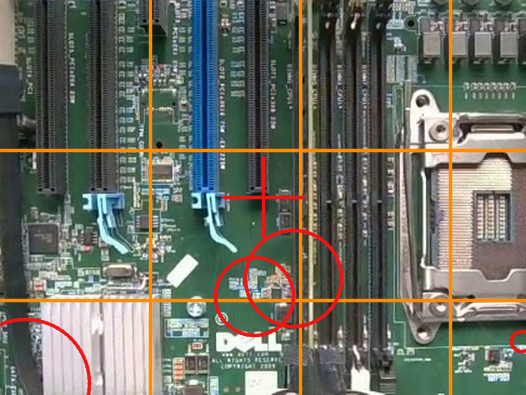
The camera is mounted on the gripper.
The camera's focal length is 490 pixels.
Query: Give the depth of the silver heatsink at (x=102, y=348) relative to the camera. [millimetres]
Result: 192 millimetres
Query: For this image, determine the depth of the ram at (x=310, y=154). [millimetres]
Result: 189 millimetres
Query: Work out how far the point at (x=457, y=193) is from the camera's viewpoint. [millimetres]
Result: 195 millimetres
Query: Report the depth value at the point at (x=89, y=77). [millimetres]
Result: 196 millimetres
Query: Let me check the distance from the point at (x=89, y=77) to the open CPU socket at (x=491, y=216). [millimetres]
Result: 170 millimetres
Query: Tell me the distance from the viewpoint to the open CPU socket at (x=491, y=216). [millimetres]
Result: 196 millimetres
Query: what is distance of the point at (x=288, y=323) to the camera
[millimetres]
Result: 199 millimetres
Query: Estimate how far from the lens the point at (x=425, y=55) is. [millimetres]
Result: 192 millimetres
